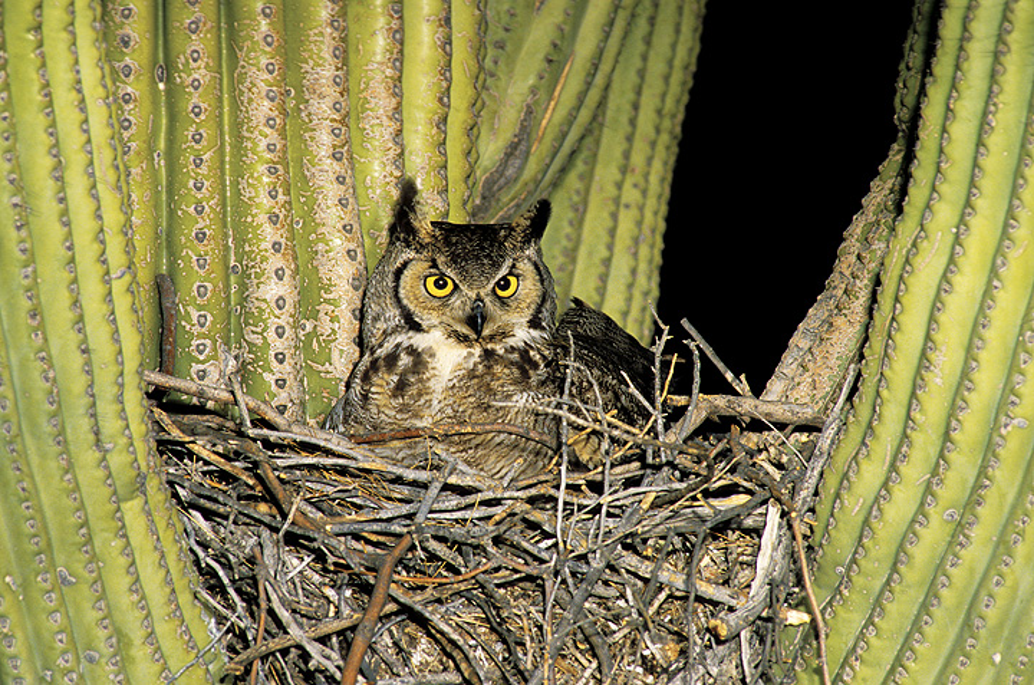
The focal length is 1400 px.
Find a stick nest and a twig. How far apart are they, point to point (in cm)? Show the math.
Stick nest: pixel (490, 552), depth ≈ 120.0 cm
Twig: pixel (747, 411), depth ≈ 132.0 cm
Offset in the image plane ≈ 26.6 cm
Depth offset = 132.0 − 120.0 = 12.0 cm
Straight-line distance = √(offset in the image plane² + depth offset²) = √(26.6² + 12.0²) = 29.2 cm
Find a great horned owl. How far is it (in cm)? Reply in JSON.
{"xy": [474, 342], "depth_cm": 139.0}
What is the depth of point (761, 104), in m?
2.053
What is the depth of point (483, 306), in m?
1.355
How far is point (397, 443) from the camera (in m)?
1.335
